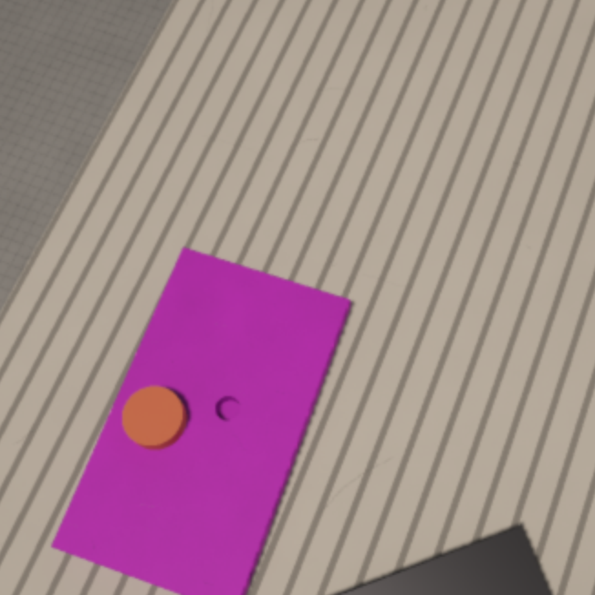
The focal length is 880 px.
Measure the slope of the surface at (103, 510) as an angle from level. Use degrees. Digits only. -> 0
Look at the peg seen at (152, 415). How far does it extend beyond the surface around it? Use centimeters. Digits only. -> 0.7
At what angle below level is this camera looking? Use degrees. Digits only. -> 69
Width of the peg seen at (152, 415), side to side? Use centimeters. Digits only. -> 2.0
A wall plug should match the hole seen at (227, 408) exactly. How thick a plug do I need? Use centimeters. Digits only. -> 0.9
